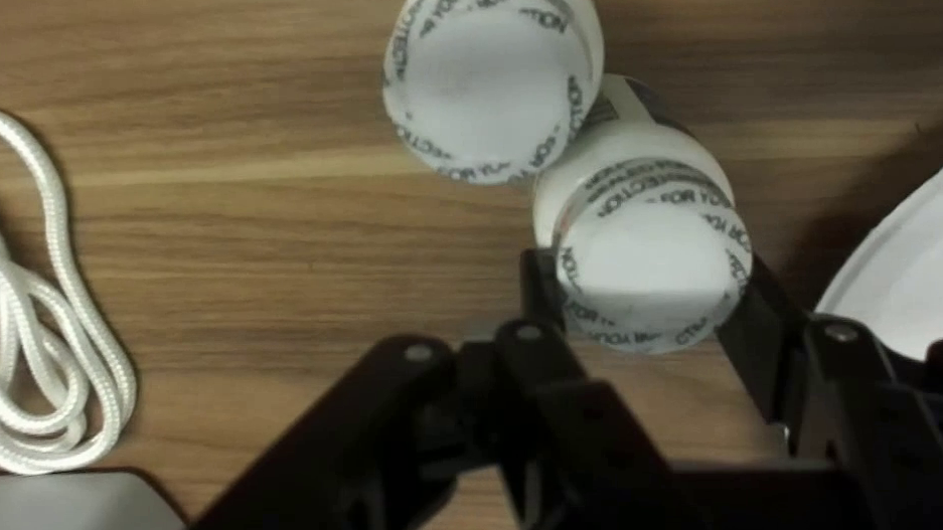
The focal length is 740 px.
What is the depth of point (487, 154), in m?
0.143
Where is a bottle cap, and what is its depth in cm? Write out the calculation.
Location: (649, 235)
Endpoints: (632, 160), (672, 350)
Size in pixels = sqrt((672 - 632)**2 + (350 - 160)**2) = 194 px
Physical size ~ 4.1 cm
Depth = focal length * physical size / size in pixels = 740 * 4.1 / 194 = 15.6 cm
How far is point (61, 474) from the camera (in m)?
0.292
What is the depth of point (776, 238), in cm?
23.5
